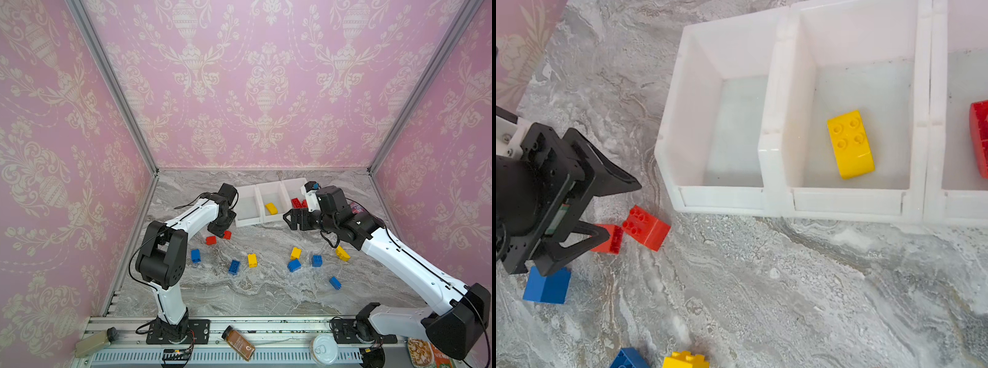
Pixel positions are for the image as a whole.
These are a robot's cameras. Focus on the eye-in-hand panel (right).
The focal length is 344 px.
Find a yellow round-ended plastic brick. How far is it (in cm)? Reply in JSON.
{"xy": [851, 143], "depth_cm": 32.2}
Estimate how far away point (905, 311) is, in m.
0.288
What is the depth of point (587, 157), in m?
0.279
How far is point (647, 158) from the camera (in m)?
0.446
